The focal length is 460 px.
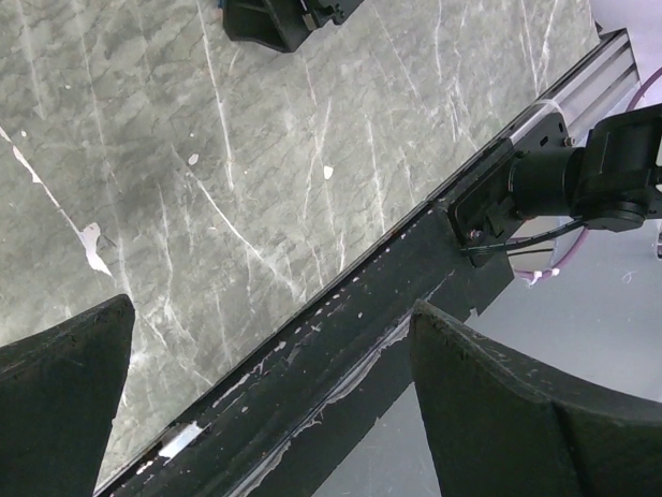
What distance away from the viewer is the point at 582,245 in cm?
57.2

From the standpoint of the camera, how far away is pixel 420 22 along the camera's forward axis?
40.6 centimetres

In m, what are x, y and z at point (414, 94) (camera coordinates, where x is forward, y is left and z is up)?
(0.407, -0.071, 0.132)

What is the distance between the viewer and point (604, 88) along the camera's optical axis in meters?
0.59

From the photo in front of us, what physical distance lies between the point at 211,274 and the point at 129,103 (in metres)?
0.12

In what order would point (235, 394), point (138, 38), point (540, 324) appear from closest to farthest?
point (138, 38), point (235, 394), point (540, 324)

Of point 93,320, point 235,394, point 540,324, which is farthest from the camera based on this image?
point 540,324

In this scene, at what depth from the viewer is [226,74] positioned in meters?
0.30

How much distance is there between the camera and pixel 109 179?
265 mm

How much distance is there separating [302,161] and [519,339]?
31.9cm

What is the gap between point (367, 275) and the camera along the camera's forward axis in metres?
0.39

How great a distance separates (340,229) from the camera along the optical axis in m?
0.37

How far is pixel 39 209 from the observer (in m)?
0.24

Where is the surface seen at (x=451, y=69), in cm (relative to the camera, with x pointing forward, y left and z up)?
(43.1, -10.8, 16.2)

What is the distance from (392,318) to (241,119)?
206 millimetres

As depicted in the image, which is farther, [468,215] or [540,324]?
[540,324]

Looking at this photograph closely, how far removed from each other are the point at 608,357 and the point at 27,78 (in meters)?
0.69

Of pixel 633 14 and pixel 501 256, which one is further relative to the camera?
pixel 633 14

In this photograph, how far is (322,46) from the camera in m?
0.35

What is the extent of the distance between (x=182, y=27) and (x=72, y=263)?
16.2cm

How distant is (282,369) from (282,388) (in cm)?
1.4

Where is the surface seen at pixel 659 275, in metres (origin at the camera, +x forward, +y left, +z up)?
(0.700, -0.466, -0.039)

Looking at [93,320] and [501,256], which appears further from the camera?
[501,256]
